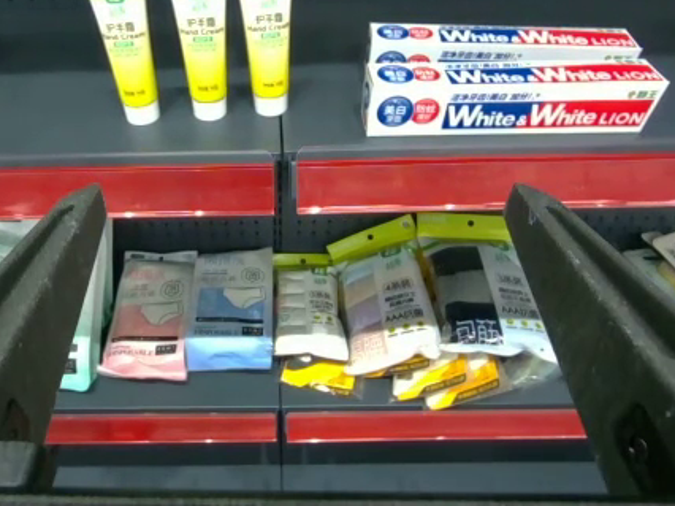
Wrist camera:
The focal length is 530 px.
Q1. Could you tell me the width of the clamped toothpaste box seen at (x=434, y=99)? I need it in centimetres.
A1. roughly 5.1 centimetres

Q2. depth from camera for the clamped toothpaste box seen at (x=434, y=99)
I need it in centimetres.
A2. roughly 37.5 centimetres

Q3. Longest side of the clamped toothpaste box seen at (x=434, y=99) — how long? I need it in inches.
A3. roughly 8.6 inches

